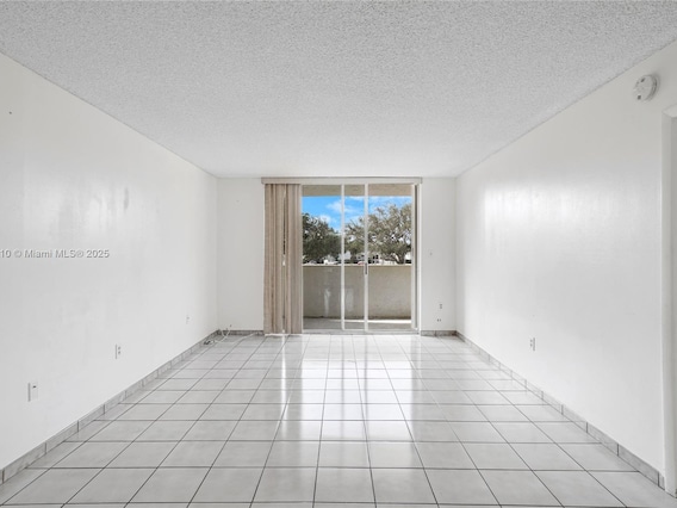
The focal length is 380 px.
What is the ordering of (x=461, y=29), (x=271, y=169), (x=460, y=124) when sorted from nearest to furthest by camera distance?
(x=461, y=29) → (x=460, y=124) → (x=271, y=169)

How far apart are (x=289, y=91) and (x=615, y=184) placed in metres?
2.29

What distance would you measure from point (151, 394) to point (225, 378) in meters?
0.71

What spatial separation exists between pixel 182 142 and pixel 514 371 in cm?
422

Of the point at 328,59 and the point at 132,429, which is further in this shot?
the point at 132,429

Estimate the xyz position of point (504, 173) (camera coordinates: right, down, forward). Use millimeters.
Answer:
(1836, -889, 4229)

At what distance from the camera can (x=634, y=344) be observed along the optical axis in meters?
2.37

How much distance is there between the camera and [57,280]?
2.62 m

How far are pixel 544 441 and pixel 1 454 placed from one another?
11.1 feet

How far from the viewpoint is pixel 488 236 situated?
15.4ft

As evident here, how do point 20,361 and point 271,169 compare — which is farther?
point 271,169

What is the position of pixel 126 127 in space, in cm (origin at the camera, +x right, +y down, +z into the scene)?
(-194, -116, 350)

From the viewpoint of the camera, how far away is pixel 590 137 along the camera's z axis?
2.76 m

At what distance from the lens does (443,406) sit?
329cm

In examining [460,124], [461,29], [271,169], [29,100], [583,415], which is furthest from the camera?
[271,169]

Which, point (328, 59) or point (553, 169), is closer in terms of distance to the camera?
point (328, 59)

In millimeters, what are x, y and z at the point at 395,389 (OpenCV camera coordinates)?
(545, 1303, 3686)

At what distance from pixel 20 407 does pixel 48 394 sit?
0.72 feet

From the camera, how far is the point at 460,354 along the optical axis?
4.98m

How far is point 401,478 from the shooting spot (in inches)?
88.1

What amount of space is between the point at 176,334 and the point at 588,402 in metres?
4.15

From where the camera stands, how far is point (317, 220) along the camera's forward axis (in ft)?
20.8

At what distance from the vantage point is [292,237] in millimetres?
6037
